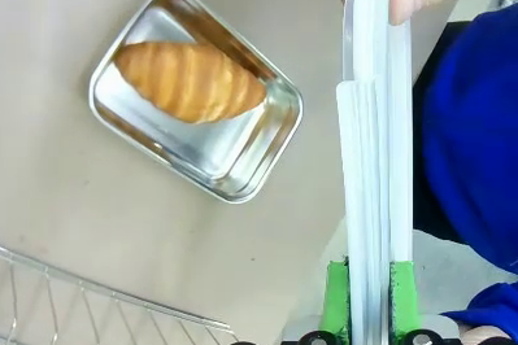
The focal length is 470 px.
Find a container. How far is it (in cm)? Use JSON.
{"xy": [227, 156], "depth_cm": 43.9}
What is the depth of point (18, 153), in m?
0.333
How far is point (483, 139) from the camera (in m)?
0.515
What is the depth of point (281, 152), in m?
0.452
